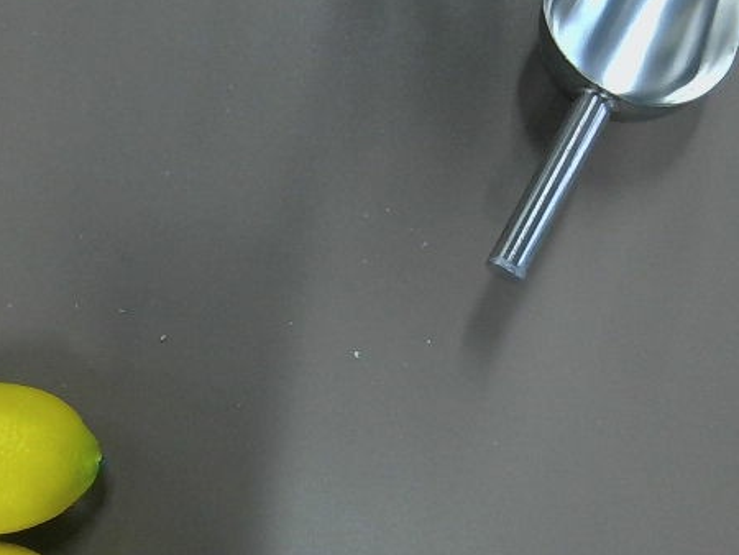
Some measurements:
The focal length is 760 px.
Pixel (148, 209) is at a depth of 388 mm.
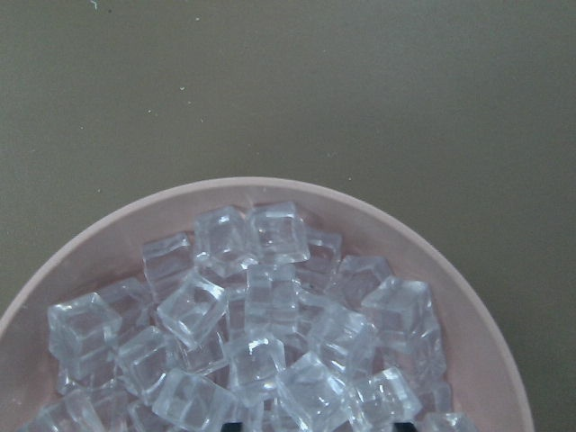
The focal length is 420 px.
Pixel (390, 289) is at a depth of 176 mm.
